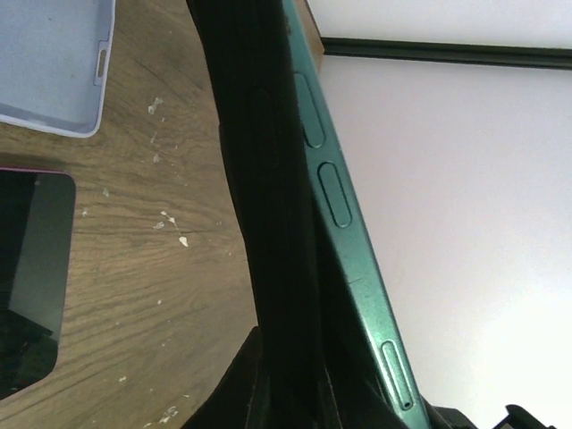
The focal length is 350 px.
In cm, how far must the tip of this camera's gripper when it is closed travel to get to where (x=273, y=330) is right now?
3.5

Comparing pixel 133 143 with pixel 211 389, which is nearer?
pixel 133 143

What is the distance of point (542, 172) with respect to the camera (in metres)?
0.695

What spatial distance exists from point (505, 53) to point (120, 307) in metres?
0.824

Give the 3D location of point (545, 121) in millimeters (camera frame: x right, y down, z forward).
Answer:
(514, -192, 695)

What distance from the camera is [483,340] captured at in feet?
2.379

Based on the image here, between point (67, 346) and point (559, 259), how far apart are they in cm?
82.1

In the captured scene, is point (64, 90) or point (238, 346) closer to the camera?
point (64, 90)

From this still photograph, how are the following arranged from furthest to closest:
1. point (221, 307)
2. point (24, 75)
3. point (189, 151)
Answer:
point (221, 307)
point (189, 151)
point (24, 75)

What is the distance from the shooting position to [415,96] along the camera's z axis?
0.766m

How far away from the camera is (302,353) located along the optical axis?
0.212 ft

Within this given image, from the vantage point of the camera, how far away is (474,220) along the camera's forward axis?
731mm

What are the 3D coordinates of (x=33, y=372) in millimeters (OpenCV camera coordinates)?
(-175, 106, 236)

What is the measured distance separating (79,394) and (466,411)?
756 millimetres

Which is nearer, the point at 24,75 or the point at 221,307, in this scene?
the point at 24,75

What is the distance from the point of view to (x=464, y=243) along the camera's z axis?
73.7cm

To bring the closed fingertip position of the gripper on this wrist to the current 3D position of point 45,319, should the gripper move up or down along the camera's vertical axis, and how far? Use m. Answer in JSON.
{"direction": "down", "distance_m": 0.035}

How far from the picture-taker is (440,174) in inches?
29.55

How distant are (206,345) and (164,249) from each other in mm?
202

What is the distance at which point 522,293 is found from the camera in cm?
70.4

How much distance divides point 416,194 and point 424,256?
13.5cm

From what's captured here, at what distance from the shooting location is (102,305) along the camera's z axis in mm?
294

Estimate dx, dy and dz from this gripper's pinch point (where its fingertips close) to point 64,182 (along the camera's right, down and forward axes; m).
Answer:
(-0.148, -0.057, 0.132)

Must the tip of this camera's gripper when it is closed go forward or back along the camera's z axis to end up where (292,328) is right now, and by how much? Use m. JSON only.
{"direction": "back", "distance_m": 0.032}

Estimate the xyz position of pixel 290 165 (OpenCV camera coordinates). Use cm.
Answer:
(0.0, -0.8, 5.5)

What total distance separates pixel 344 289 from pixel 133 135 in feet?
0.916

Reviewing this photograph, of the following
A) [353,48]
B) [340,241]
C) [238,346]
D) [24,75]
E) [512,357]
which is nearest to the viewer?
[340,241]
